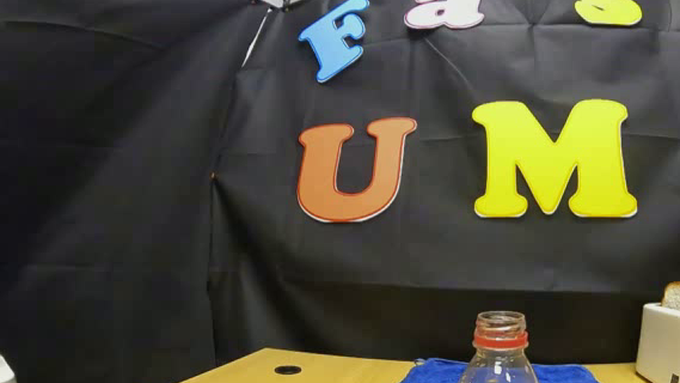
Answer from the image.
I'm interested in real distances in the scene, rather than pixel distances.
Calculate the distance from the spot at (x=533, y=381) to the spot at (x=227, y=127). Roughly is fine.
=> About 41 inches.
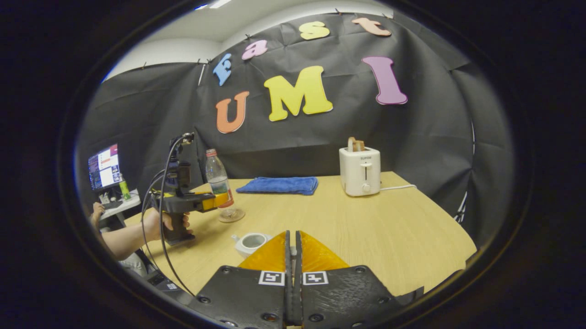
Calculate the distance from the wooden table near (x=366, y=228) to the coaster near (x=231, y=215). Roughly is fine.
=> About 16 inches.
